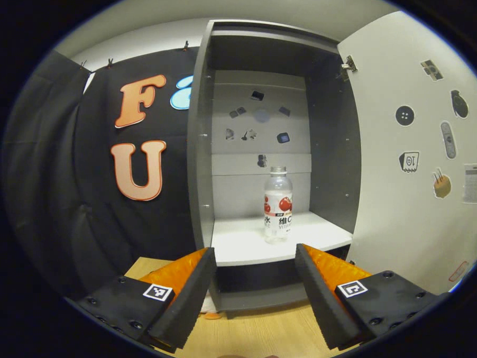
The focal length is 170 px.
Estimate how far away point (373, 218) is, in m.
0.29
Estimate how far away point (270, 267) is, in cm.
53.3
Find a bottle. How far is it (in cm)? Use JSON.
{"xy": [277, 204], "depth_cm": 35.9}
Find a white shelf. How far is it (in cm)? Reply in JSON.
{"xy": [242, 242], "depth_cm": 39.0}
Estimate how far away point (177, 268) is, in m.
0.10
